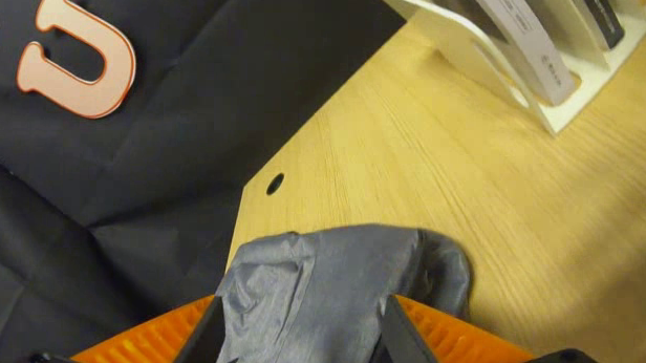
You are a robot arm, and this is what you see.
Please tell me whether the wooden table @ (572, 217) or pixel (304, 199) is farther from the camera. I'd go with pixel (304, 199).
Estimate the distance from the camera to pixel (219, 152). I'd say 32.3 in.
Depth-wise, which is further back, pixel (377, 27) or pixel (412, 132)? pixel (377, 27)
Which has more distance from the camera: pixel (259, 165) or pixel (489, 166)? I'd go with pixel (259, 165).
Tell me how far into the scene pixel (61, 179) sits, measured from the camera. Looks like 32.6 in.
How long would a straight line from the wooden table @ (572, 217) to pixel (489, 166) be? Somewhere around 4.6 in.
